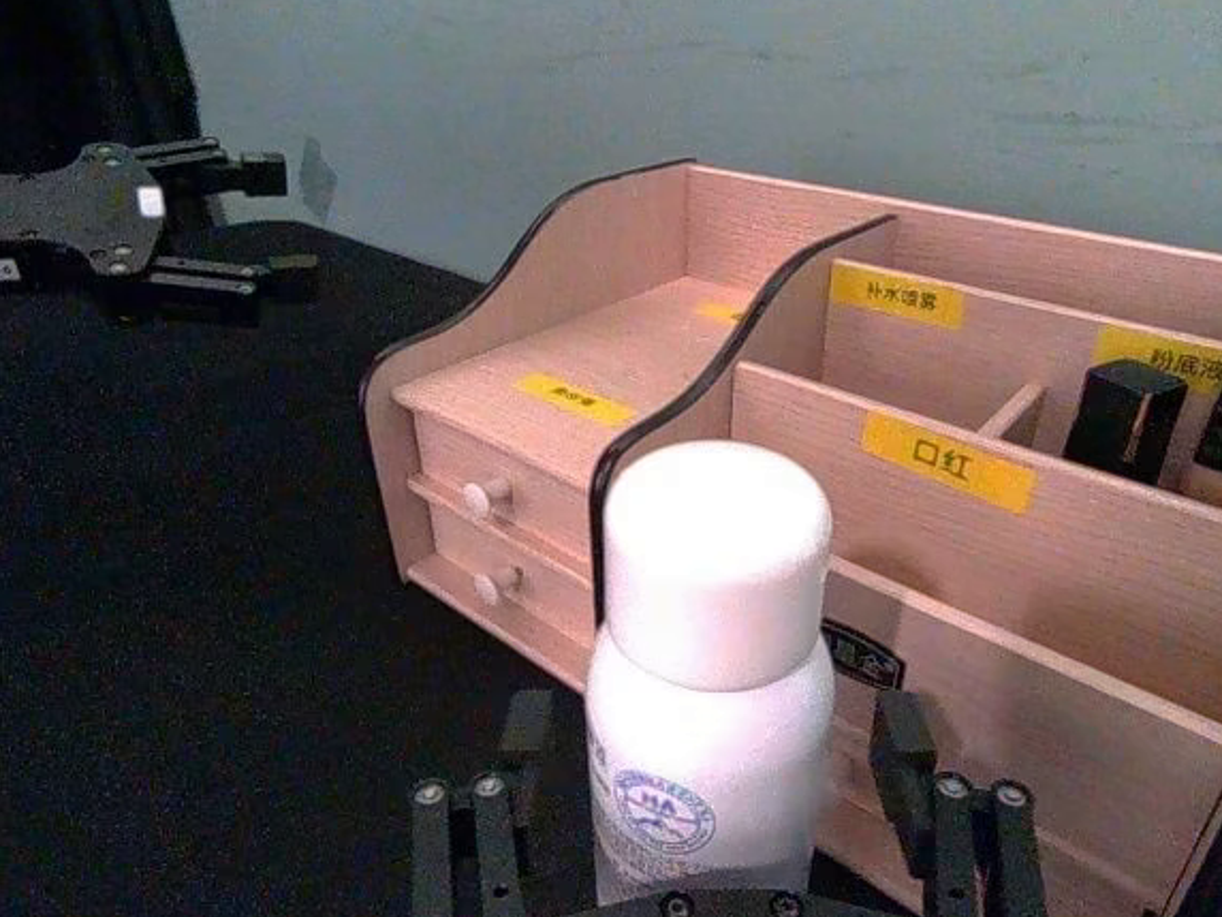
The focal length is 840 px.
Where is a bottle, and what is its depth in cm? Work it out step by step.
Pixel: (712, 689)
Edge pixels: (588, 671), (834, 671)
Size in the image = 834 - 588 = 246 px
Actual size ≈ 4.1 cm
Distance from the camera = focal length × actual size / size in the image = 840 × 4.1 / 246 = 14.0 cm
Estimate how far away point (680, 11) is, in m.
0.46
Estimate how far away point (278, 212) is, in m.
0.85
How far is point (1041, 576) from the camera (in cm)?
23.2
